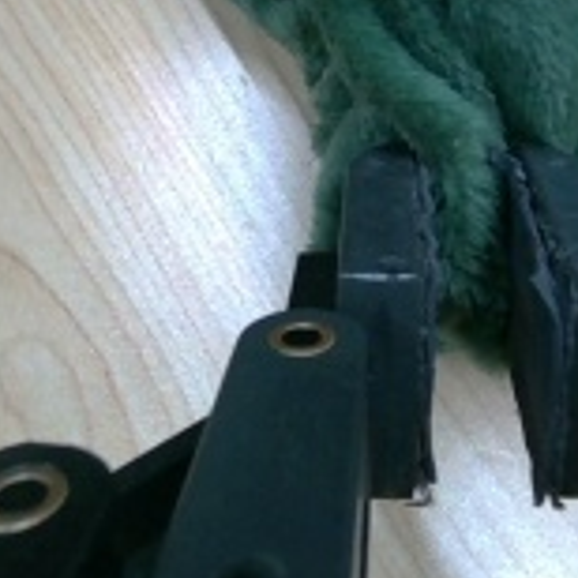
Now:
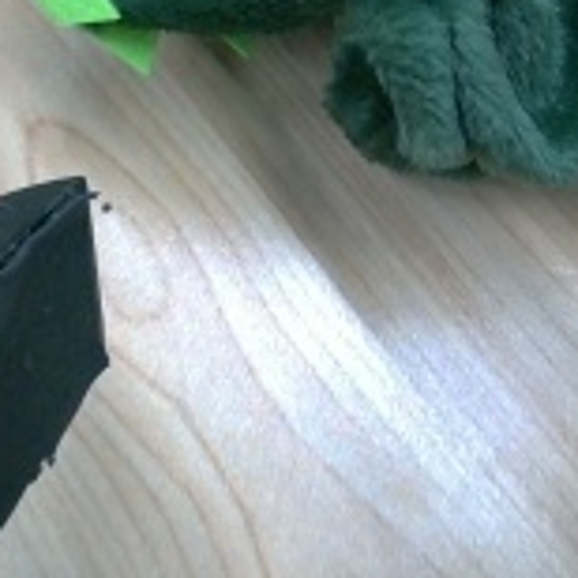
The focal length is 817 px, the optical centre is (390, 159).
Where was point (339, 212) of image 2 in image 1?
hidden
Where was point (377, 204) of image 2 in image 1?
hidden
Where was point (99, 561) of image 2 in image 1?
out of view
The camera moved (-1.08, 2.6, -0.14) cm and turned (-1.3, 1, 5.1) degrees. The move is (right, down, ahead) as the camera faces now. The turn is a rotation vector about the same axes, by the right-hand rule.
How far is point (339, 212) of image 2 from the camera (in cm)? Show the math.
Match in image 1: hidden, so can't triangulate
Estimated depth ≈ 14.5 cm
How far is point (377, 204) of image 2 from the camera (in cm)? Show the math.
Match in image 1: hidden, so can't triangulate
Estimated depth ≈ 14.6 cm
